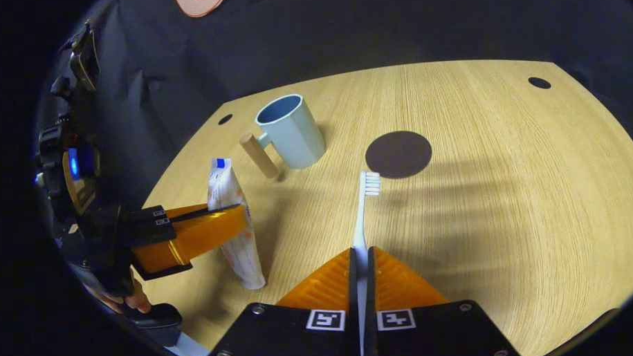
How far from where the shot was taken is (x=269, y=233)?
283 mm

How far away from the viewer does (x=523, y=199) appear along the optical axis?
0.539ft

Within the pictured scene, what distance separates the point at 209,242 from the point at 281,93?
540 millimetres

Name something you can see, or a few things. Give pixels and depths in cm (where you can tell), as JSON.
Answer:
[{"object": "toothbrush", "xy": [363, 212]}, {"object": "coaster", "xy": [398, 154], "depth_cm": 28.0}]

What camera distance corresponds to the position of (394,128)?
31.5 centimetres

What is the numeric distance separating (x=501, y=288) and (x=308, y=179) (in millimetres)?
285

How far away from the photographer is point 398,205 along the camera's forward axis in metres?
0.24

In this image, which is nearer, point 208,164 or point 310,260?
point 310,260

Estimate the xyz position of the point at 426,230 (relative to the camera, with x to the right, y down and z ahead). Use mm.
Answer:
(110, 65, 204)

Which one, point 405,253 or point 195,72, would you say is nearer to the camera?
point 405,253

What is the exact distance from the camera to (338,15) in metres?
0.37

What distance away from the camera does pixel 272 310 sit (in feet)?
0.25

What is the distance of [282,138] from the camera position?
28.6 cm

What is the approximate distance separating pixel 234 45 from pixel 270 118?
1.439ft

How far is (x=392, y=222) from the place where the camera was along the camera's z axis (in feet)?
0.74

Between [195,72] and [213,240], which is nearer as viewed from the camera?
[213,240]

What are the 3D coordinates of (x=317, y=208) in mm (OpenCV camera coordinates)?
(0, 44, 279)

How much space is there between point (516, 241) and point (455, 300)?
91 mm
